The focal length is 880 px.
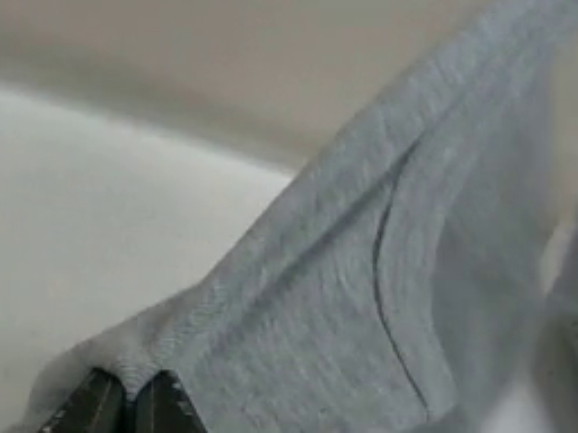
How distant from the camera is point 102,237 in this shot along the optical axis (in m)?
0.575

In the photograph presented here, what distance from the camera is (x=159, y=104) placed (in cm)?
68.3

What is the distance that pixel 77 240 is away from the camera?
1.843 feet

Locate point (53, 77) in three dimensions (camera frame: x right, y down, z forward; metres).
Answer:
(-0.175, -0.102, 0.642)

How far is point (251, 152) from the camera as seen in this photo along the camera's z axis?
2.361ft

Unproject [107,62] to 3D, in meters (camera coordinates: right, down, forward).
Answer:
(-0.136, -0.114, 0.652)

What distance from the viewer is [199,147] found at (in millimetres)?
690

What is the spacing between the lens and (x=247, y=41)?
65.7 centimetres

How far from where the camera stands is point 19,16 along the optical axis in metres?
0.610

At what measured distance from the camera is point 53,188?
578mm

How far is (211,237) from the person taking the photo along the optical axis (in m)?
0.632
